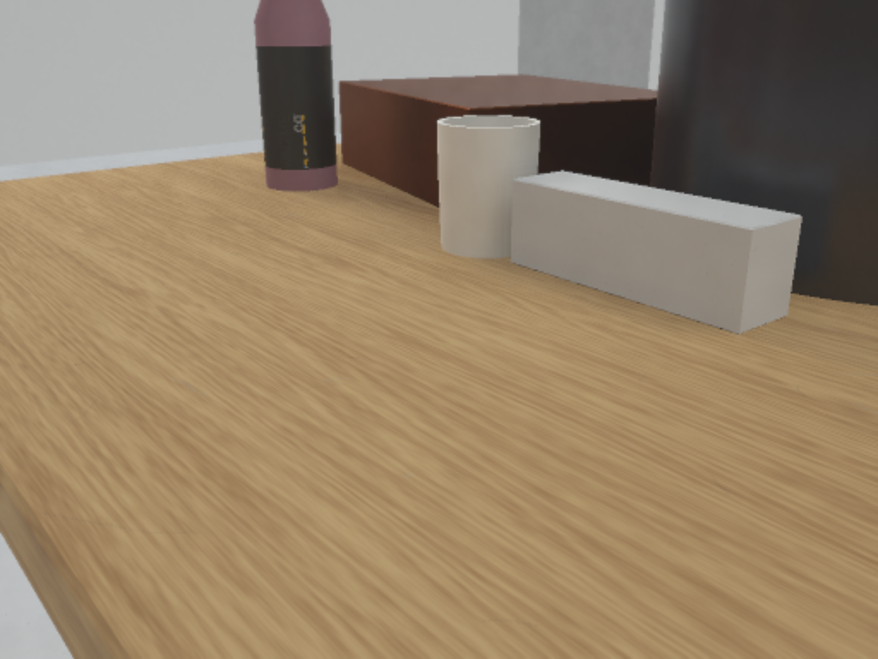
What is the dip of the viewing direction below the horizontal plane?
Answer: roughly 21 deg
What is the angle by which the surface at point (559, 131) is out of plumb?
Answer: roughly 0 deg
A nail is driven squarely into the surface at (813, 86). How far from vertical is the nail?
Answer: roughly 90 deg
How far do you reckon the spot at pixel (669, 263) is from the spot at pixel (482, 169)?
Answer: roughly 4.4 in
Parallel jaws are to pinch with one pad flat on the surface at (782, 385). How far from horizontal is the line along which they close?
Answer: roughly 90 deg
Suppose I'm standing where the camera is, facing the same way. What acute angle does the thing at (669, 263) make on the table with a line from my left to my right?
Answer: roughly 52 deg
